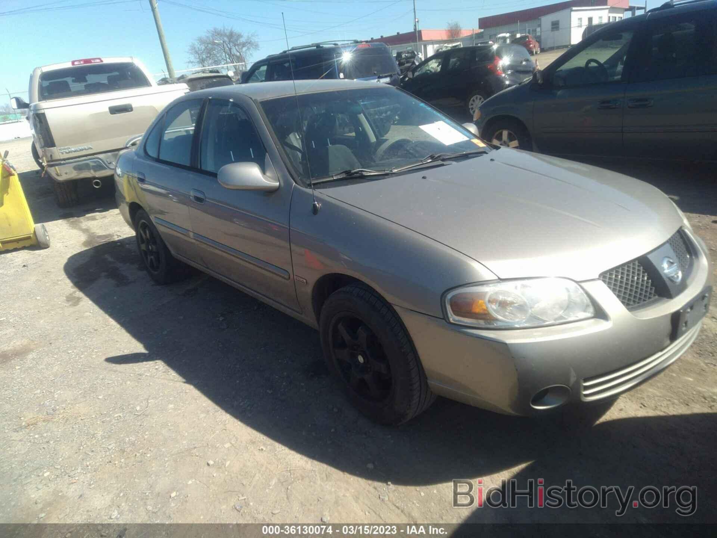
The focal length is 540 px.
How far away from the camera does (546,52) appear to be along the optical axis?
4184 cm

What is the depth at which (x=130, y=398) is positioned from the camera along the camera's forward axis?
10.7ft

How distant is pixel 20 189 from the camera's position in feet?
20.1

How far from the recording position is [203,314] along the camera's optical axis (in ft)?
14.1

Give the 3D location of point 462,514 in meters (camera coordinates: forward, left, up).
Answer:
(2.23, -0.43, -1.01)

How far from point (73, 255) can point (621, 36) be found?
639cm

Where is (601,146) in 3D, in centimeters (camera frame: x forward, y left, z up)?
(582, -262, 132)

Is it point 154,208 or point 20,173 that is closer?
point 154,208

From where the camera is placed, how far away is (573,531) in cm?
210

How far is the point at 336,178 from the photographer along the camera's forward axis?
3.02 m

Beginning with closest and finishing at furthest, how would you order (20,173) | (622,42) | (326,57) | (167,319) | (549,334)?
(549,334) → (167,319) → (622,42) → (326,57) → (20,173)

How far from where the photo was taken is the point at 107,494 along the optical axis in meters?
2.54

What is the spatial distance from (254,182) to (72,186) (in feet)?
21.9

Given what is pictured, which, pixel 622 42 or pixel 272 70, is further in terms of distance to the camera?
pixel 272 70

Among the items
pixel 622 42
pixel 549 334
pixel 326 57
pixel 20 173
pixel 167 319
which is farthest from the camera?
pixel 20 173

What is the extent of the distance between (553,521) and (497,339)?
77 cm

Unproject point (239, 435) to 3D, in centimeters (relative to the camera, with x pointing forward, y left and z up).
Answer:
(282, 62, -87)

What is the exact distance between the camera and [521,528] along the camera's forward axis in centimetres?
213

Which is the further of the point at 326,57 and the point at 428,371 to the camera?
the point at 326,57

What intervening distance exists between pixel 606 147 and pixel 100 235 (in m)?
6.08

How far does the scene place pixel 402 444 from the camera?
2641 mm

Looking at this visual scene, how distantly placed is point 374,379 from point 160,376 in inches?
61.6

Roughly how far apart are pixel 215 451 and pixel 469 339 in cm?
144
